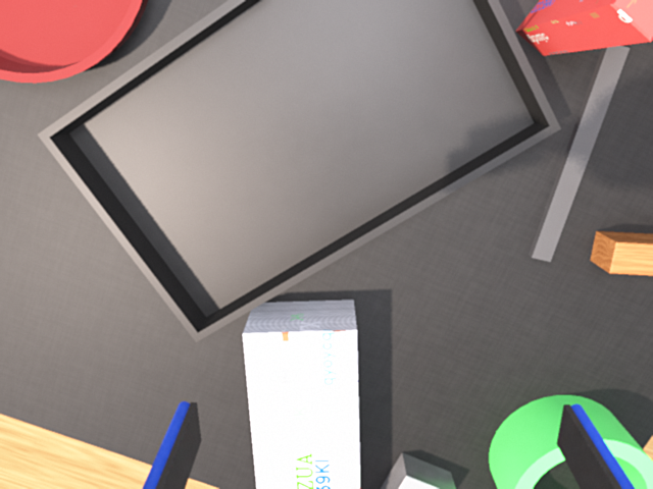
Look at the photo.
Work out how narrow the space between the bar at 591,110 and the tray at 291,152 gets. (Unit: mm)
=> 19
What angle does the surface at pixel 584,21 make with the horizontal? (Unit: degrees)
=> 90
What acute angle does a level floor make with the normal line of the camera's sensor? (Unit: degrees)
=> 73
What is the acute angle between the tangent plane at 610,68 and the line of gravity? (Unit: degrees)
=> 90
